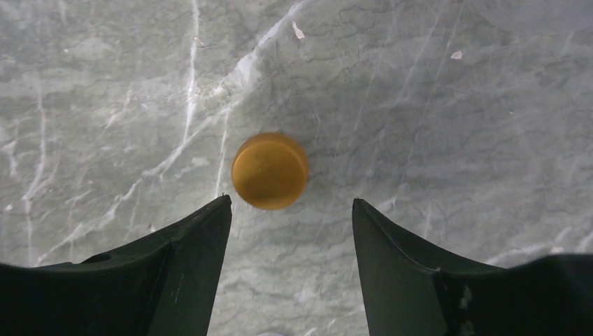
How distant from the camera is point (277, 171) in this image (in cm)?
15.5

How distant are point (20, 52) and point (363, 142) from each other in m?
0.178

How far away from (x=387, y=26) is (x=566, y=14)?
0.082 metres

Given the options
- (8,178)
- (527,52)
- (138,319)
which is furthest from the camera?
(8,178)

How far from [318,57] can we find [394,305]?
4.45 inches

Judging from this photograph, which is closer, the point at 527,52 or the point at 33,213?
the point at 527,52

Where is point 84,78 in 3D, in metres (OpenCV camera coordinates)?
(-0.110, -0.045, 0.153)

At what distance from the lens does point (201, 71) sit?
0.150 m

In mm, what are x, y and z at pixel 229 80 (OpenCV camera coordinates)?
(-36, -43, 152)

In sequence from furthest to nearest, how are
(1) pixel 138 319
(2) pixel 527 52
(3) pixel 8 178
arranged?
(3) pixel 8 178
(2) pixel 527 52
(1) pixel 138 319

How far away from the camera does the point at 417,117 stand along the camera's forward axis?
15.5cm

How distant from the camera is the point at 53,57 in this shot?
15.0cm

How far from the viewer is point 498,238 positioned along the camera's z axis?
178mm

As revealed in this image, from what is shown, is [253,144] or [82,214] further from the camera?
[82,214]

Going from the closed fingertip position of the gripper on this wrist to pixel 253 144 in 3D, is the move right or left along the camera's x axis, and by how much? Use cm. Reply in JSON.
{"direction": "left", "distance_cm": 1.8}

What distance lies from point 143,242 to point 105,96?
0.104m

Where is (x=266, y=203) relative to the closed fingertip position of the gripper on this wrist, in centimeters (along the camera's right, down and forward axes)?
(-1.3, 0.1, 1.1)

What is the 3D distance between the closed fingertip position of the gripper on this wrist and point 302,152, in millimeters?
28

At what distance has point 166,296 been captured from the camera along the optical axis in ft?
0.267

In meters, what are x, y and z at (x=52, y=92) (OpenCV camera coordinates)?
(-0.129, -0.038, 0.156)

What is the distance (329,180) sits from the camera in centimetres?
16.8

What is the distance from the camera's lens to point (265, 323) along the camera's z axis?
0.203 meters

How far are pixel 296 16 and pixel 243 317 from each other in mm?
185

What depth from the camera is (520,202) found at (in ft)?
0.557

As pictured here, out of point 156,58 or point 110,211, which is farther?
point 110,211

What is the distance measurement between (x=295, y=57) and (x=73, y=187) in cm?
14.6

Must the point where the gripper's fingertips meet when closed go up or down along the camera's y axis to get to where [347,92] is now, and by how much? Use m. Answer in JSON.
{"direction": "up", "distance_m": 0.056}
